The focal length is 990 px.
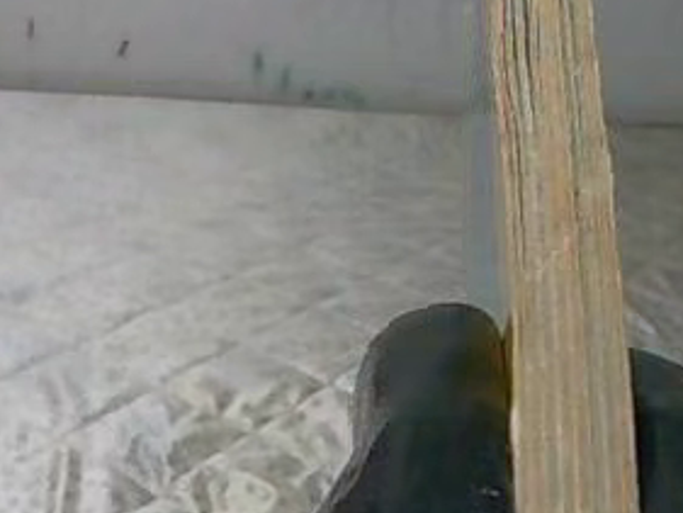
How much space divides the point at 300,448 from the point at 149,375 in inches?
5.98

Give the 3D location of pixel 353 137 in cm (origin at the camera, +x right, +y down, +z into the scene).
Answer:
(1.9, -16.3, 137.6)

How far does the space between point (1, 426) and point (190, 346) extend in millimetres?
171

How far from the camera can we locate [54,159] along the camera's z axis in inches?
47.51

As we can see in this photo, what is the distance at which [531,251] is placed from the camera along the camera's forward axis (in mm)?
77

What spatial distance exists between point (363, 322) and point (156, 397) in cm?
21.4

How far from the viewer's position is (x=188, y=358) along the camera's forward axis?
2.789ft

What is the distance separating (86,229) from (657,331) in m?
0.588

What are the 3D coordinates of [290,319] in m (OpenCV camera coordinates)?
(-0.045, 0.059, 0.920)

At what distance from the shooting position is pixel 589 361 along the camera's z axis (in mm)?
70

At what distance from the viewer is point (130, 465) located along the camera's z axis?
0.724 m

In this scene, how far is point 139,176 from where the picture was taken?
1186 millimetres

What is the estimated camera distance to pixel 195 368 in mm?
836

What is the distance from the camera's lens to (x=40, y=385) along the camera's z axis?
0.803 meters

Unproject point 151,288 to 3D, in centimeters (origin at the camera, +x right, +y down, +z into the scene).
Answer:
(-17.5, 3.1, 95.2)

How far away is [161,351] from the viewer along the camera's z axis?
85.5cm
